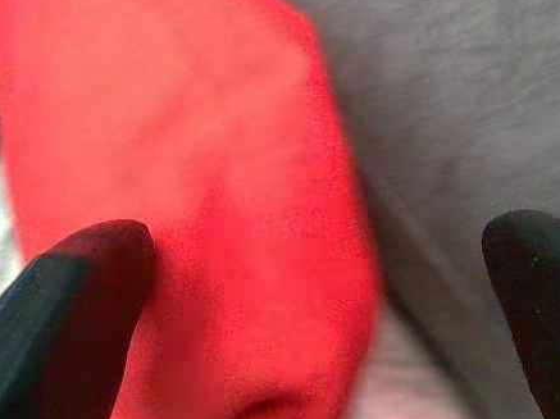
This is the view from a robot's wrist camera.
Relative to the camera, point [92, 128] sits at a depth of 5.2 inches.
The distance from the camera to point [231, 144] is 4.1 inches.
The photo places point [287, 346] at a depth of 3.4 inches.
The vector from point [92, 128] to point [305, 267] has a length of 2.9 inches.
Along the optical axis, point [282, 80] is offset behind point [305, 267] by 0.8 inches.
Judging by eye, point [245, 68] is 4.5 inches from the camera.
